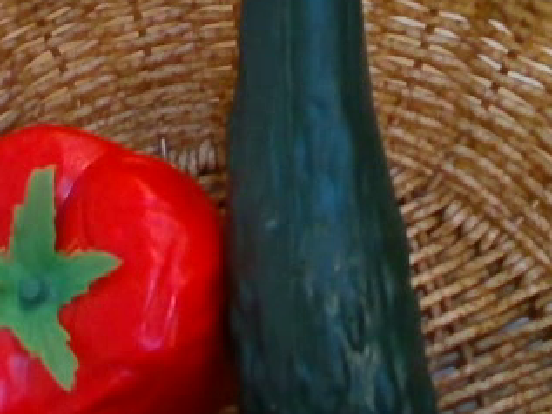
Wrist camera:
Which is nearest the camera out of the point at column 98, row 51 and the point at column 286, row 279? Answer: That's the point at column 286, row 279.
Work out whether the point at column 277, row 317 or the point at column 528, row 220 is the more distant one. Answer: The point at column 528, row 220 sits farther back.
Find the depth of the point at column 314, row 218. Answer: It's 0.182m away.
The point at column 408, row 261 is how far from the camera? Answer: Maybe 0.195m.
